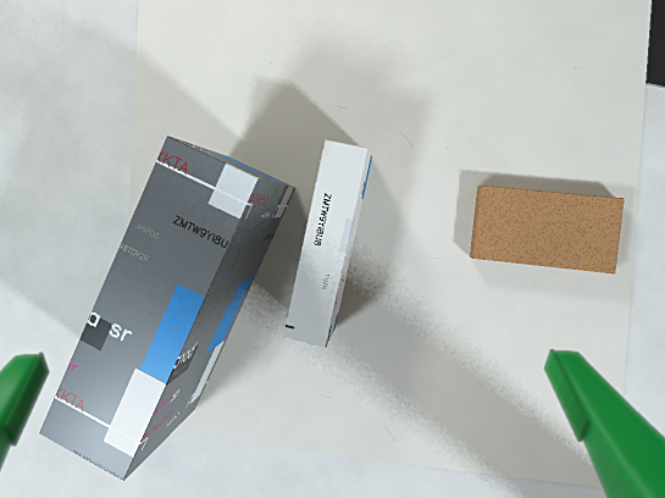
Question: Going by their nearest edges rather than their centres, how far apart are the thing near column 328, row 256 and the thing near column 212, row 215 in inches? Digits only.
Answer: 1.0

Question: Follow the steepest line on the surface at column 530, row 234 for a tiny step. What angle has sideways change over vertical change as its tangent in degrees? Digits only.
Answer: 90

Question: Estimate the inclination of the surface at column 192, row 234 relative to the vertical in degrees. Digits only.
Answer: 90

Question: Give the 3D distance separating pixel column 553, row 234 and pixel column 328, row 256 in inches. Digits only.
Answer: 7.1

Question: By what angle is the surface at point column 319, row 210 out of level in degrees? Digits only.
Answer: 0

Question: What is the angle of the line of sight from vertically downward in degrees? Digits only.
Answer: 7

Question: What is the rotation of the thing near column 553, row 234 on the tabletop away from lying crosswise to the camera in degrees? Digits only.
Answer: 6

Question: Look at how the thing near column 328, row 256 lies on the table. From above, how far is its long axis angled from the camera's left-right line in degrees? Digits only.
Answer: 78

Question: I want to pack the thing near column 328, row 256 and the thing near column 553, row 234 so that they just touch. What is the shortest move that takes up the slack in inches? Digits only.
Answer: 3.5

